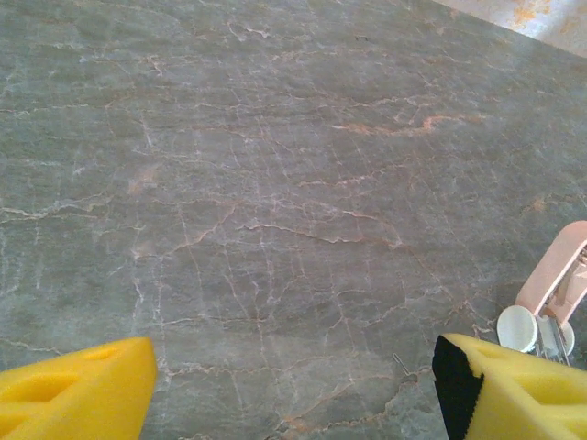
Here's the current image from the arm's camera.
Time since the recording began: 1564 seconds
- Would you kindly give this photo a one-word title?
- Countertop
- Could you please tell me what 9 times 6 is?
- 54
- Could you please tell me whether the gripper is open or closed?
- It is open
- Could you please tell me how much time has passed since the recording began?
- 1564 seconds have passed since the recording began.
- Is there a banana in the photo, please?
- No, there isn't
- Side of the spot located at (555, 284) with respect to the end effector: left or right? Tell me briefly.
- That's right.
